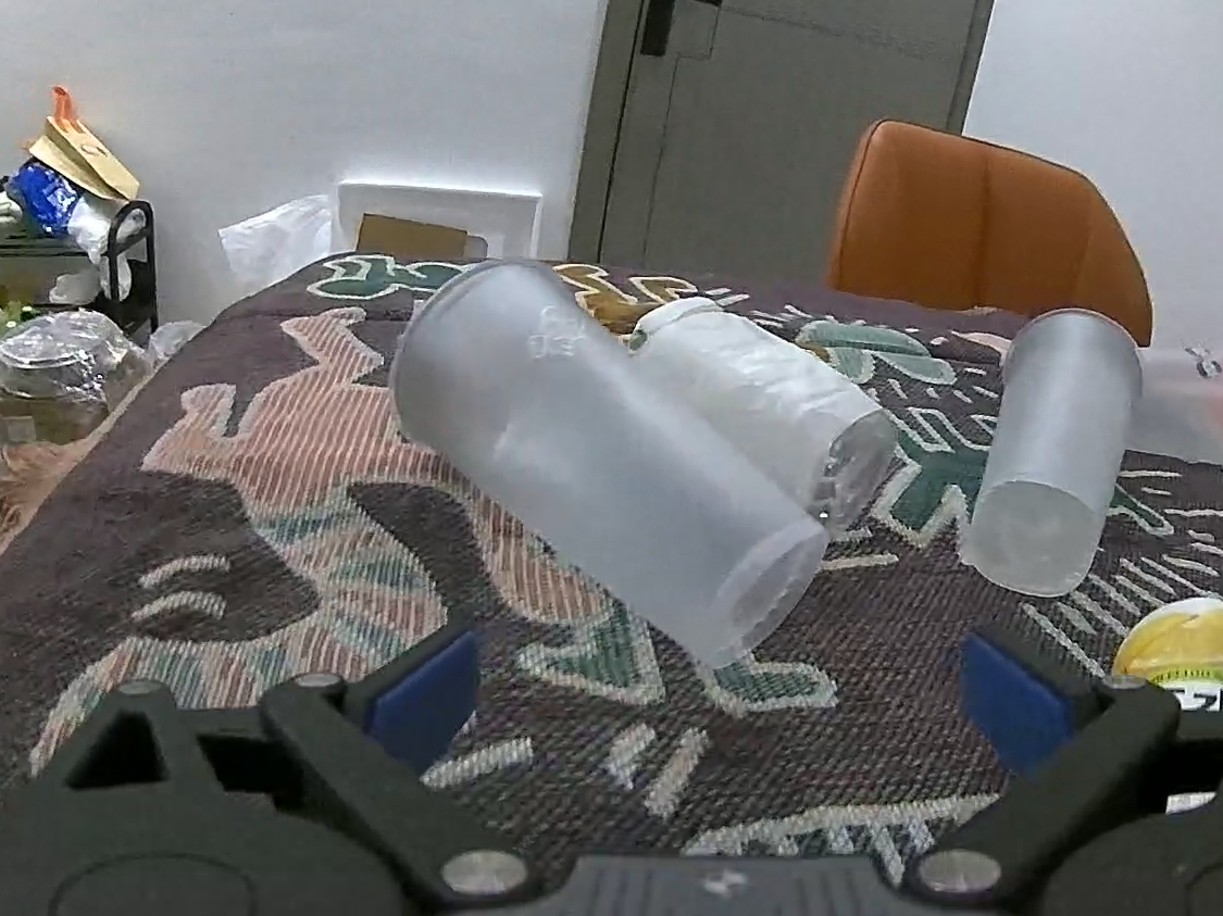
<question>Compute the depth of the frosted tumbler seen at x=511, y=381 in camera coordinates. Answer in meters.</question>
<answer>0.255 meters</answer>
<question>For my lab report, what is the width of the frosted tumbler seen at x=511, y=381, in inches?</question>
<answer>2.4 inches</answer>
